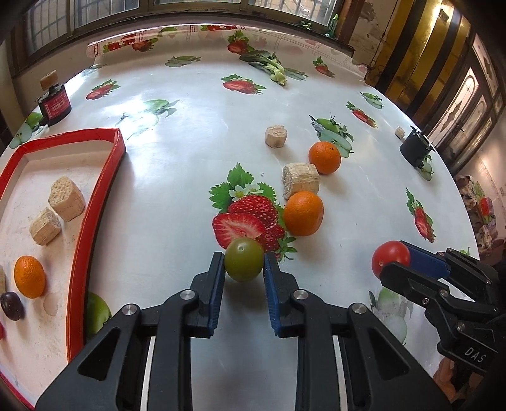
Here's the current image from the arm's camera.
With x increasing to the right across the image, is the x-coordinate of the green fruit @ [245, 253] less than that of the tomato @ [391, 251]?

yes

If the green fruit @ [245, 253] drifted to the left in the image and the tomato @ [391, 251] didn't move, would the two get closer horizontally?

no

